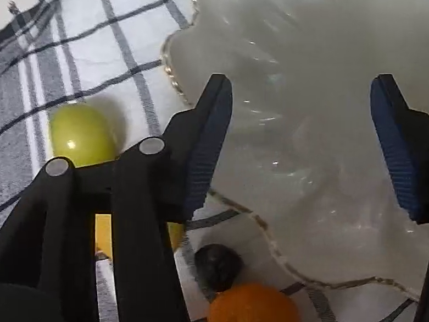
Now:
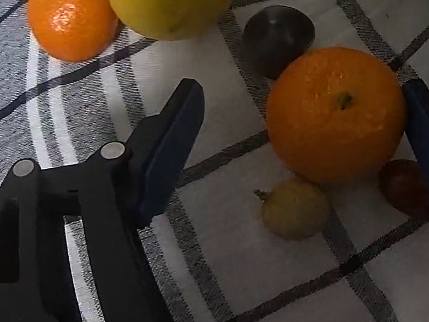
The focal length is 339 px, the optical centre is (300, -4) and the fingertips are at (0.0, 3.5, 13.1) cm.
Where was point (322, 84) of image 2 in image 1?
[234, 319]
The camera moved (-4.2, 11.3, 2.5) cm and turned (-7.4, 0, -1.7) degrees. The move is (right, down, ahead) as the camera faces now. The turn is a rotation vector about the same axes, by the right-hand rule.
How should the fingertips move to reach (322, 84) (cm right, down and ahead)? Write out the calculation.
Match in image 1: (234, 319)
Lens distortion: too large to triangulate
Estimated depth: about 9.8 cm
Right of the camera = (x - centre x) * depth / focal length = (322 - 300) * 9.8 / 339 = 0.6 cm
Down from the camera = (y - centre y) * depth / focal length = (84 - (-4)) * 9.8 / 339 = 2.5 cm
From the fingertips = (right, down, depth) - fingertips = (0.6, 2.5, 9.8) - (0.0, 3.5, 13.1) = (0.6, -1.0, -3.3) cm
Between the fingers? maybe
